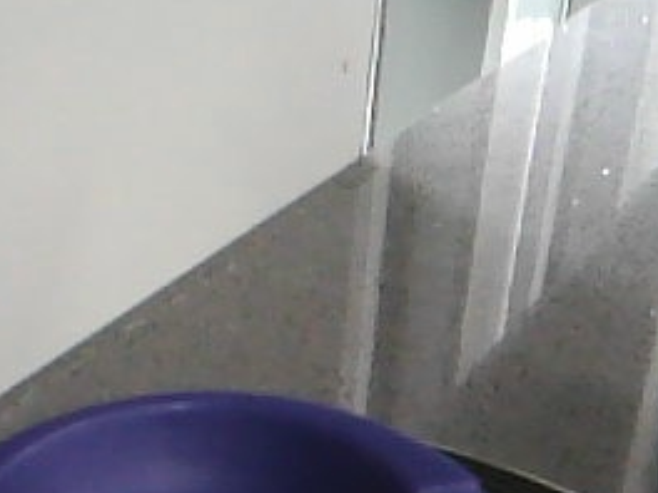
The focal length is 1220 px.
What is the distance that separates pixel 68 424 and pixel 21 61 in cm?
36.8

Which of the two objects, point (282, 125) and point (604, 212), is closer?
point (282, 125)

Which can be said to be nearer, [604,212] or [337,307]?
[337,307]

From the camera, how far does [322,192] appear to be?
28.32 inches

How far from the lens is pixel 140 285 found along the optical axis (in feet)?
1.908

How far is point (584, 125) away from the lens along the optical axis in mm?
862

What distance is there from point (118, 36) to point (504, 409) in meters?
0.229

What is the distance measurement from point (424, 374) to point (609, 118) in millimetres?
385

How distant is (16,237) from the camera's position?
483mm

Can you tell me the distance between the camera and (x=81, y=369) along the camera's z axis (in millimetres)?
526

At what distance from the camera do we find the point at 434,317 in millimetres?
600

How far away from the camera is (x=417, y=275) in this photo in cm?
63.7

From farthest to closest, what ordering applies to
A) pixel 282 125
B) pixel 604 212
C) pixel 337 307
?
pixel 604 212
pixel 282 125
pixel 337 307

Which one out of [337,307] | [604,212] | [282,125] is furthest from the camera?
[604,212]

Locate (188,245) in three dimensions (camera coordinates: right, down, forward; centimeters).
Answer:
(-7.1, -0.1, 61.0)

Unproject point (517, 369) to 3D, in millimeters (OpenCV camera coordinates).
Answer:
(85, 56, 566)

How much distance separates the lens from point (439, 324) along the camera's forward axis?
23.43 inches

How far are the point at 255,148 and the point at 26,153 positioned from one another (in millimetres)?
189

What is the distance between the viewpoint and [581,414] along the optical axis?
537mm

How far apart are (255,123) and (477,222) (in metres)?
0.149

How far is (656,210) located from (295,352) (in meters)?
0.285

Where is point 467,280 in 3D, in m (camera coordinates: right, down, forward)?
(0.071, 0.018, 0.638)
